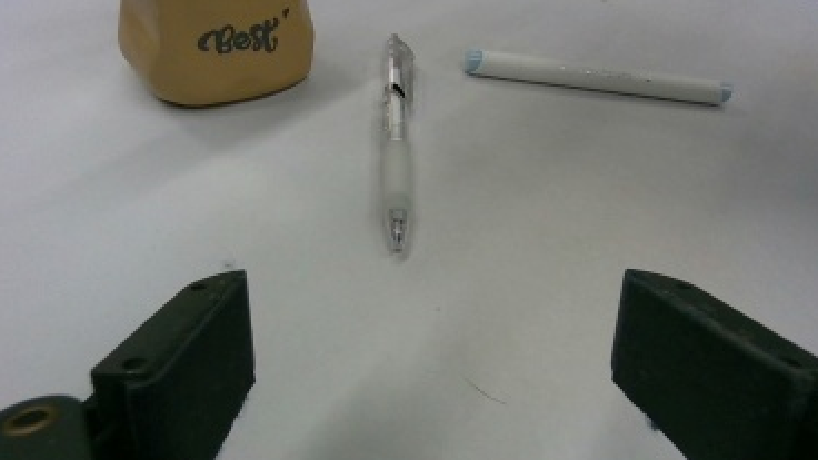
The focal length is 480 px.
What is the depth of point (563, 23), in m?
0.316
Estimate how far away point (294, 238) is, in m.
0.178
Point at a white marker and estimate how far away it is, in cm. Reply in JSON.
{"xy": [596, 76], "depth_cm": 25.8}
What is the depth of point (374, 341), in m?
0.155
